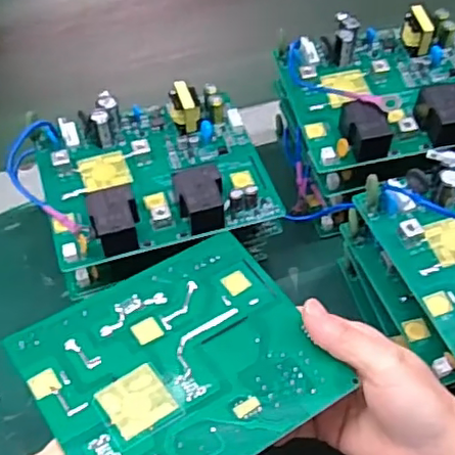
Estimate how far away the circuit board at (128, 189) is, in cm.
36.2
